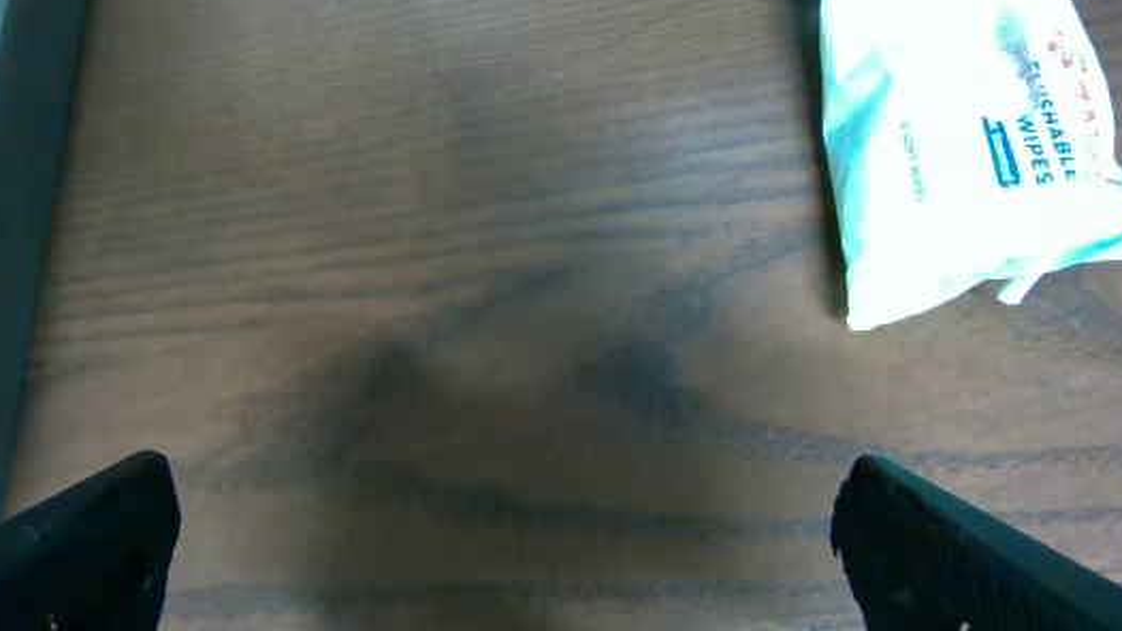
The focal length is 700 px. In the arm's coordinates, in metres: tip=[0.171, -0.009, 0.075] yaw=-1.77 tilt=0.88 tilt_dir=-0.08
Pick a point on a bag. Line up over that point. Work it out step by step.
Bag: at (980, 182)
Where the gripper would land: (542, 523)
Gap right in the image: about 0.105 m
Gap up in the image: about 0.070 m
Image right, in the arm's axes = (cos(yaw), sin(yaw)) = (cos(-1.77), sin(-1.77)) = (-0.198, -0.980)
Image up, in the arm's axes = (-sin(yaw), cos(yaw)) = (0.980, -0.198)
Move = gap right * image right + gap up * image up = 0.105 * (-0.198, -0.980) + 0.070 * (0.980, -0.198) = (0.048, -0.117) m
Goal = tip + move = (0.171, -0.009) + (0.048, -0.117) = (0.219, -0.126) m
Distance to move = sqrt(0.048^2 + (-0.117)^2) = 0.126 m
Lined up to begin with (within 0.02 m)? 0.126 >= 0.02, so no
